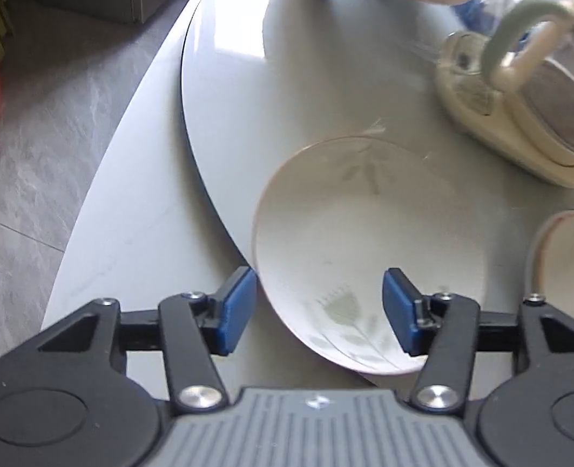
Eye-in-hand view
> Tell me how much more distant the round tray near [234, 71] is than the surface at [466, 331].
28.7 cm
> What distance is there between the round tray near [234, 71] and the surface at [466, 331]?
35.0 cm
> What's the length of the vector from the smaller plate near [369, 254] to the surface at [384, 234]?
2.4 cm
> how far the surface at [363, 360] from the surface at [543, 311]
19.4 cm
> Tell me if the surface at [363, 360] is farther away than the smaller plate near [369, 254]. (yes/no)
no
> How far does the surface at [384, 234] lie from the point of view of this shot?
33.5 cm
